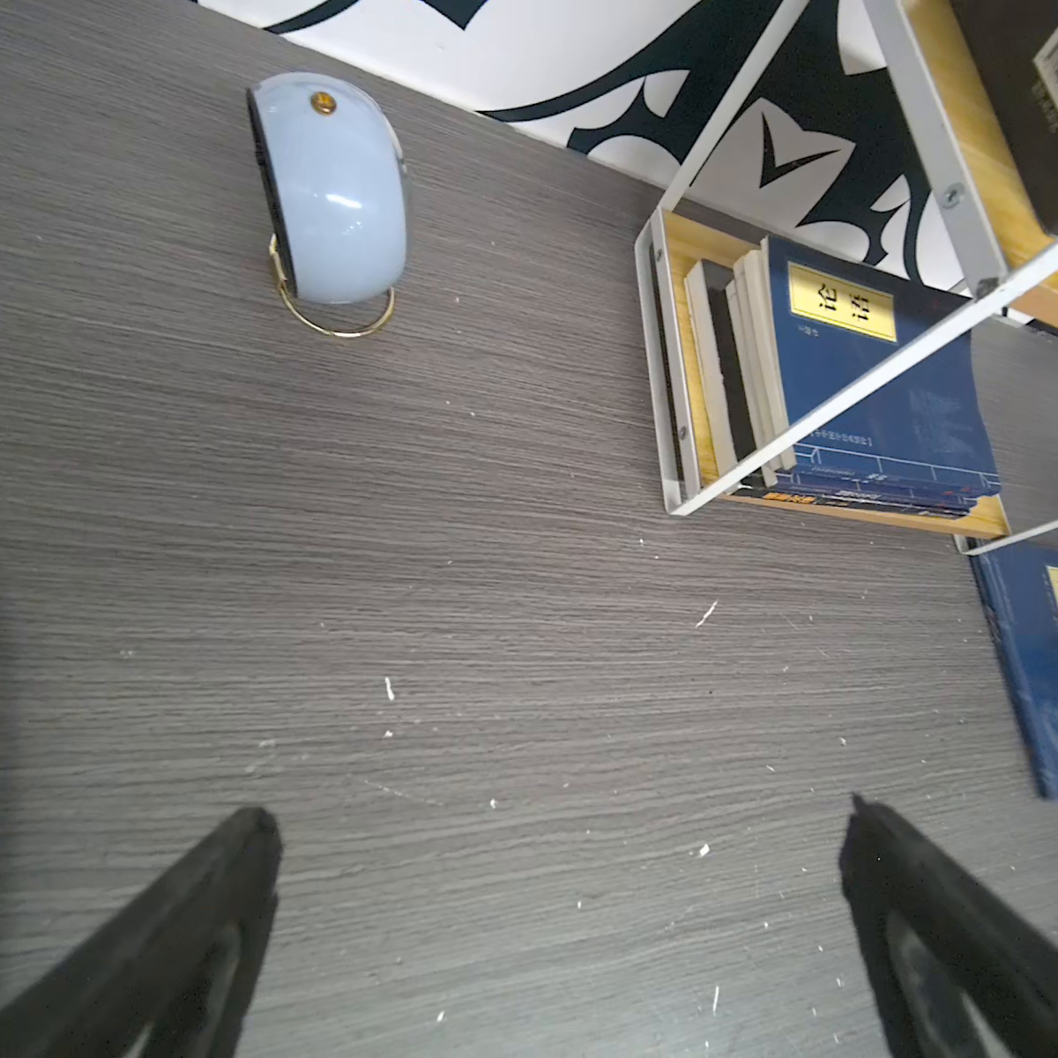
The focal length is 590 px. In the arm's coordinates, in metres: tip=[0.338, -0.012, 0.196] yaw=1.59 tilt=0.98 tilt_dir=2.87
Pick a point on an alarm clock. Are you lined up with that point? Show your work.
Alarm clock: at (327, 148)
Going straight down, the gripper lands at: (380, 831)
Gap right in the picture ~ -0.064 m
Gap up in the picture ~ 0.229 m
Picture right, in the arm's axes = (cos(yaw), sin(yaw)) = (cos(1.59), sin(1.59)) = (-0.019, 1.000)
Picture up, in the arm's axes = (-sin(yaw), cos(yaw)) = (-1.000, -0.019)
Move = gap right * picture right + gap up * picture up = -0.064 * (-0.019, 1.000) + 0.229 * (-1.000, -0.019) = (-0.228, -0.068) m
Target = tip + move = (0.338, -0.012) + (-0.228, -0.068) = (0.110, -0.080) m
Distance to move = sqrt((-0.228)**2 + (-0.068)**2) = 0.238 m
Lined up (within 0.02 m)? 0.238 >= 0.02, so no
